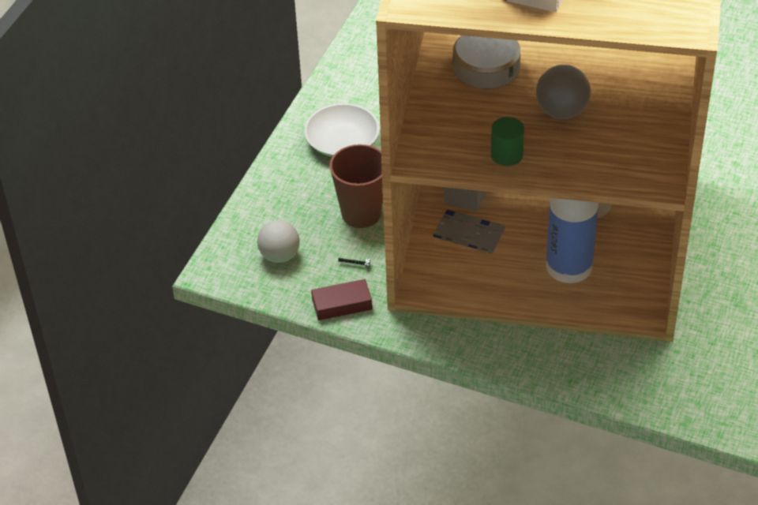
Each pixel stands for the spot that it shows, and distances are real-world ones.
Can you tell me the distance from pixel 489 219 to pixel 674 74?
33.0 centimetres

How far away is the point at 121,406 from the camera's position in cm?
281.8

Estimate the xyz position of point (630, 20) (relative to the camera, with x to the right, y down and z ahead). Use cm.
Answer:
(27.3, -25.2, 187.4)

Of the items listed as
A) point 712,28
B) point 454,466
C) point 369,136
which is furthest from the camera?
point 454,466

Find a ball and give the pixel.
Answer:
[563, 91]

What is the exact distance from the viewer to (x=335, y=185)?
2.294m

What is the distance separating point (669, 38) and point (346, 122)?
722 mm

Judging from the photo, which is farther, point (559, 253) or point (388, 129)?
point (559, 253)

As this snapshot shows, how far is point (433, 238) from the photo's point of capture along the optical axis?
2.314m

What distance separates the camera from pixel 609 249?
2.291 m

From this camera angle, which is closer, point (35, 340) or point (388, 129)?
point (388, 129)

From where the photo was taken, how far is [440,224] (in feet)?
7.643

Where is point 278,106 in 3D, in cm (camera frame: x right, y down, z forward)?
(-18.2, -26.3, 311.9)

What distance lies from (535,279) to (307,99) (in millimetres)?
482

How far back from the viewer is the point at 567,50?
220.3cm

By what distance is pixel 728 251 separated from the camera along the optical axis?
229.7 centimetres

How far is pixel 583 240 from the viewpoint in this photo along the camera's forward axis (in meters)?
2.195

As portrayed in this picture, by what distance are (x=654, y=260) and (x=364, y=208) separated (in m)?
0.390
